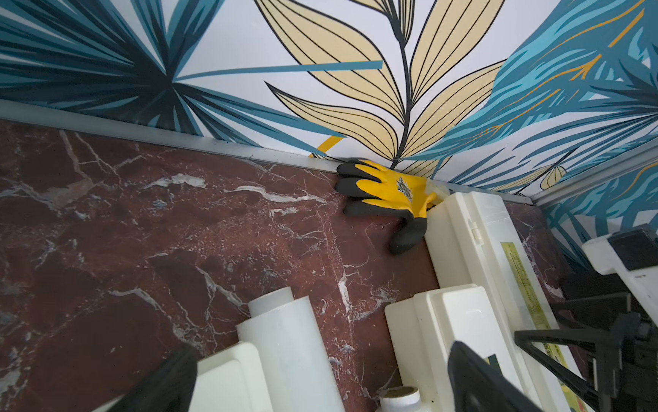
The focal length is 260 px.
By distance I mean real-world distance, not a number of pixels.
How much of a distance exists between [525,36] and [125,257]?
1.527 ft

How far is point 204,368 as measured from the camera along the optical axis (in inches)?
5.61

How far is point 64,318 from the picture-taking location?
185 mm

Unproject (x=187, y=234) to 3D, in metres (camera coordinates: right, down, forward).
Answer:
(-0.141, 0.026, 0.251)

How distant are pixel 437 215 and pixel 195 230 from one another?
12.89 inches

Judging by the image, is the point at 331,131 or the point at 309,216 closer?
the point at 309,216

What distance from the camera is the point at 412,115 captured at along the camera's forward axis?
14.56 inches

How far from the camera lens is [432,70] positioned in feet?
1.01

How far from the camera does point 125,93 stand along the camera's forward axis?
0.844 ft

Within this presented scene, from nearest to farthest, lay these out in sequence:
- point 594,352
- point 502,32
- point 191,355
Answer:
point 191,355
point 594,352
point 502,32

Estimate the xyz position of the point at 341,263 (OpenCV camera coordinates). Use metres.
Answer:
(0.015, 0.068, 0.322)

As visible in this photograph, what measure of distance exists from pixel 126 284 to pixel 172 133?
0.17m

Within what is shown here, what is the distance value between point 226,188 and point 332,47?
181 mm

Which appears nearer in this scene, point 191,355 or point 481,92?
point 191,355

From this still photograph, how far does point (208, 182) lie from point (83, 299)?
142mm

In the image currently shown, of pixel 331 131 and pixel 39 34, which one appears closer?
pixel 39 34

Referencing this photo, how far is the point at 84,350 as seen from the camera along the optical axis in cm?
18.3

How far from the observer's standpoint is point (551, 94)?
0.39 metres

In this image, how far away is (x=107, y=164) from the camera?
243mm

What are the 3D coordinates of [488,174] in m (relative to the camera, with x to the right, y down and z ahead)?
(0.349, -0.065, 0.571)

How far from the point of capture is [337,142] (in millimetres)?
384

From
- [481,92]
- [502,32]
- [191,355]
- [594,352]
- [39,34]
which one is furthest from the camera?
[481,92]

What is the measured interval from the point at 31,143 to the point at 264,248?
22.6 centimetres
